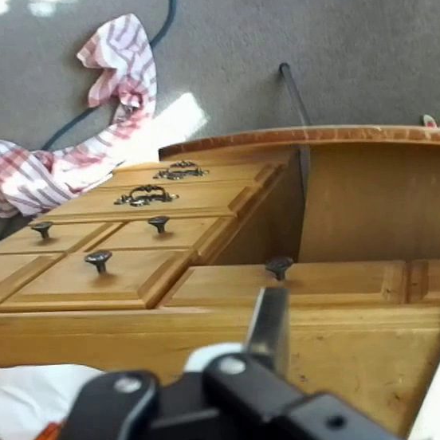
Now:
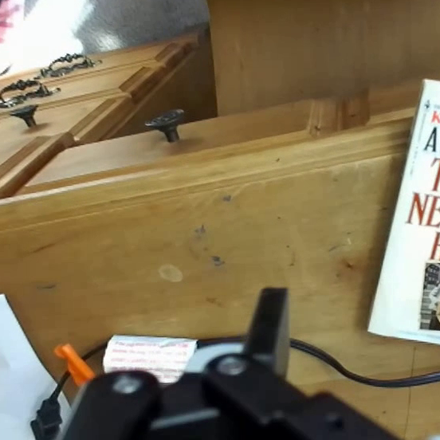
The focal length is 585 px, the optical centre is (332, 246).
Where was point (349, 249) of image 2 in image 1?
[399, 385]
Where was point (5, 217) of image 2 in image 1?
[163, 323]
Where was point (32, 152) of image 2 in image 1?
[171, 265]
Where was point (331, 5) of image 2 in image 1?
[405, 174]
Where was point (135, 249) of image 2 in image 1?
hidden
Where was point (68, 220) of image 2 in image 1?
[205, 333]
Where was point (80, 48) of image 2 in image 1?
hidden
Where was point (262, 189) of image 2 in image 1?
[346, 335]
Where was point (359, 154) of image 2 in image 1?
[418, 323]
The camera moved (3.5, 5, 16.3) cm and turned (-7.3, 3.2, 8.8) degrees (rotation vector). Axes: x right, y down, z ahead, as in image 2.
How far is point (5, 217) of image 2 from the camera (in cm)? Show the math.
Same point in image 1: (163, 323)
Lens distortion: small
With the camera's turn undone = (163, 323) rotated by (7.3, -3.2, -8.8) degrees = (137, 277)
Shift in x = 137 - 5 = 132 px
Pixels from centre = 137 - 332 = -195 px
Depth = (focal length * move right - pixels from centre * move ahead) / shift = (585 * 3.5 - (-195) * 16.3) / 132 = (2047.5 - (-3178.5)) / 132 = 5226 / 132 = 39.6 cm
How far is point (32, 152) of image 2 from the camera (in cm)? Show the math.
Same point in image 1: (171, 265)
Lens distortion: small
With the camera's turn undone = (171, 265) rotated by (7.3, -3.2, -8.8) degrees = (134, 218)
Shift in x = 134 - 32 = 102 px
Pixels from centre = 134 - 332 = -198 px
Depth = (focal length * move right - pixels from centre * move ahead) / shift = (585 * 3.5 - (-198) * 16.3) / 102 = (2047.5 - (-3227.4)) / 102 = 5274.9 / 102 = 51.7 cm
